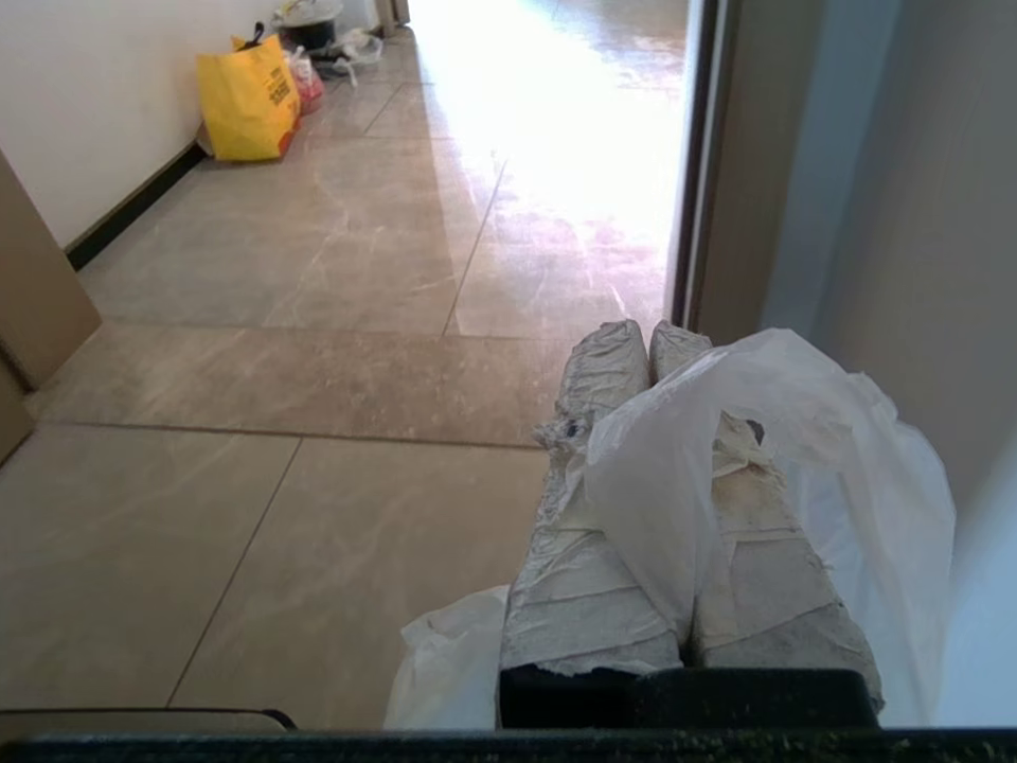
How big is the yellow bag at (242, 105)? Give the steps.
Actual size ≈ 24.2 cm
Edge pixels: (204, 116), (297, 91)
Apparent size = √((297 - 204)² + (116 - 91)²) = 96 px
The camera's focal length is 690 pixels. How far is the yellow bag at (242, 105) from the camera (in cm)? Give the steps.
Depth = focal length · actual size / apparent size = 690 · 24.2 / 96 = 173.9 cm
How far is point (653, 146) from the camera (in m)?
1.780
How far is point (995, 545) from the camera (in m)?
0.429
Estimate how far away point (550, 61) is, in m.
2.290
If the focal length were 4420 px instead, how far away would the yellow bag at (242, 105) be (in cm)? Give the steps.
Depth = focal length · actual size / apparent size = 4420 · 24.2 / 96 = 1114.2 cm
